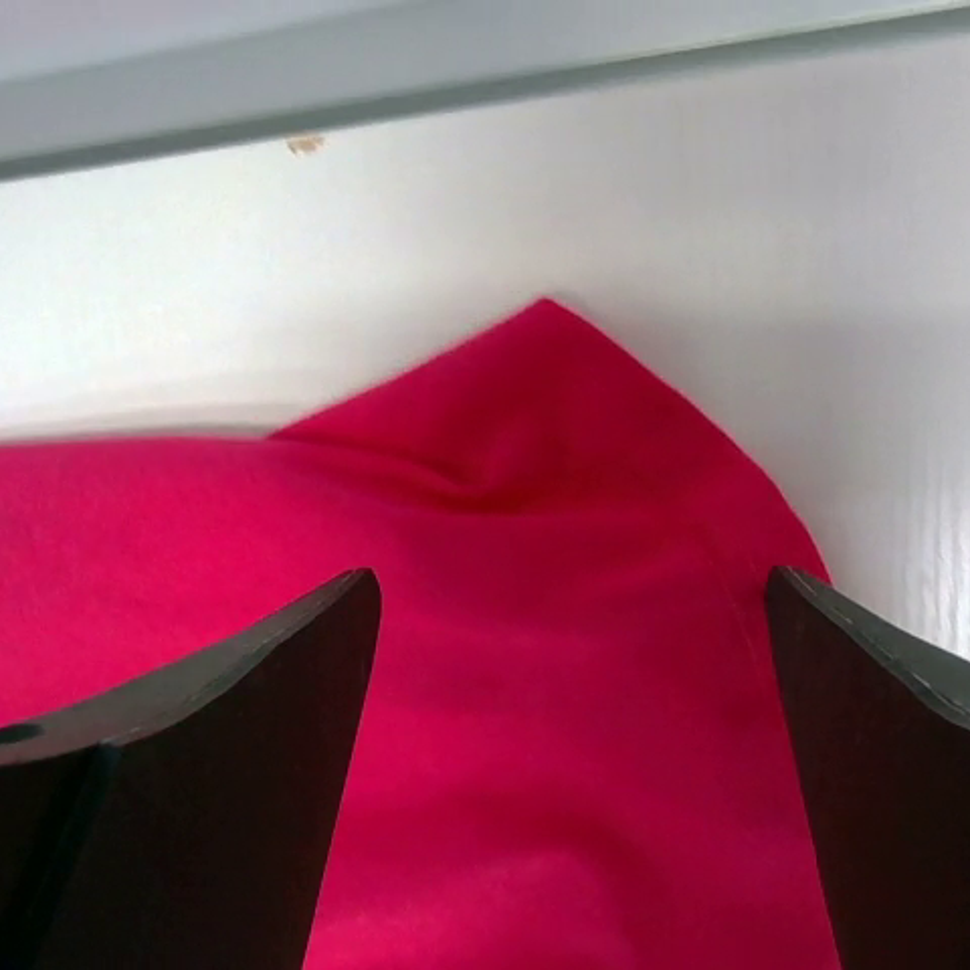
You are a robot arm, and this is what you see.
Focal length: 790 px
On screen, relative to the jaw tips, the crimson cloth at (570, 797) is lower.
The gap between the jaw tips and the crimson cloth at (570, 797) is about 6.1 cm.
